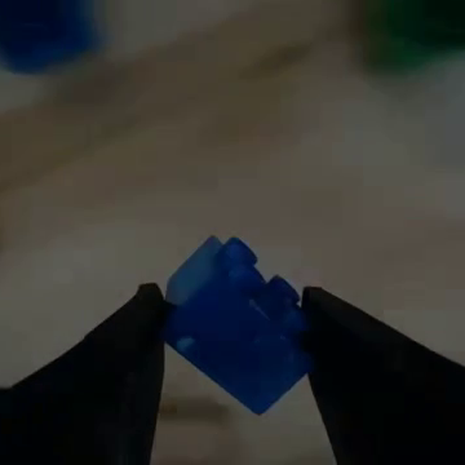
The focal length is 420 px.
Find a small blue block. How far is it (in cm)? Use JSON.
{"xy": [238, 322], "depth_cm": 9.3}
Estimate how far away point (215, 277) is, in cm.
9.2
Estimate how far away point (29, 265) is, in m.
0.182
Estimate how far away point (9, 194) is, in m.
0.174
